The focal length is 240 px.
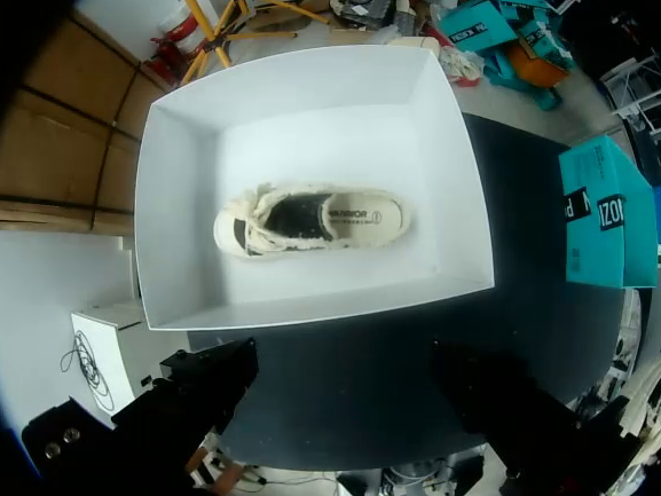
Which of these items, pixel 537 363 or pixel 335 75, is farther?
pixel 537 363

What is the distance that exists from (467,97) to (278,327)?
150.3 cm

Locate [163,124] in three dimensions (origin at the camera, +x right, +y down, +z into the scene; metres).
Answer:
(-0.237, -0.175, 0.247)

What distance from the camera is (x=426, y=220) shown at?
33.7 cm

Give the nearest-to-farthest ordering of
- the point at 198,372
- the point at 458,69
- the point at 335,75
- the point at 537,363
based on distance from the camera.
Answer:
the point at 198,372, the point at 335,75, the point at 537,363, the point at 458,69

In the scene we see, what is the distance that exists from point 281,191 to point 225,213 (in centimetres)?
8.9

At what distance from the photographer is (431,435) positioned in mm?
327

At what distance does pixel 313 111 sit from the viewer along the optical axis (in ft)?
1.142

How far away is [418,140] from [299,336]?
0.352 metres

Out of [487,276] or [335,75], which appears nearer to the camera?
[487,276]

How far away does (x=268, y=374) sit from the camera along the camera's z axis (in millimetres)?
342

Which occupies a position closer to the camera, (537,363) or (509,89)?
(537,363)

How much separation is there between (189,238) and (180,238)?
2.4 cm

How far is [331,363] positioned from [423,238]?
0.764ft

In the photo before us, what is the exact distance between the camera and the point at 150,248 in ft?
0.765

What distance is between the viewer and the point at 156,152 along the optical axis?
242 mm

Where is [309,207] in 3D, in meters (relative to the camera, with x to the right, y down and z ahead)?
(-0.023, -0.045, 0.267)

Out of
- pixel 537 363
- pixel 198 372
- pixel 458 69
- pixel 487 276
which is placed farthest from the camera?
pixel 458 69

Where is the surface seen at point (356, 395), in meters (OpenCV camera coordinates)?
(0.040, 0.237, 0.336)

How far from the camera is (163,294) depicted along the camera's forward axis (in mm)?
246

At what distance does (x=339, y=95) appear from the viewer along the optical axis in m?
0.315

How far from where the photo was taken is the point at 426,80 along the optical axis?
25.1 centimetres

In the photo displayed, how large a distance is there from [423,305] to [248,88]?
1.314 feet
